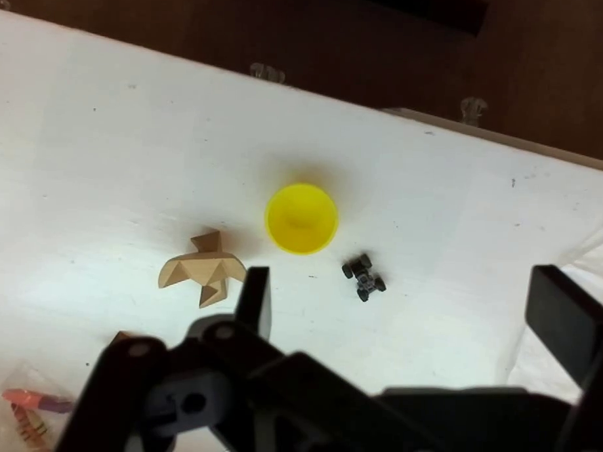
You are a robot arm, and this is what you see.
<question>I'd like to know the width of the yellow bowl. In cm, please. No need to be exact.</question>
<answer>6 centimeters</answer>
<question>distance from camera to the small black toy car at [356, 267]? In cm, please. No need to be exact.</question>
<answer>42 centimeters</answer>
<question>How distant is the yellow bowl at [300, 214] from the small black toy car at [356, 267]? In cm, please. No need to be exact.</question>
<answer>7 centimeters</answer>
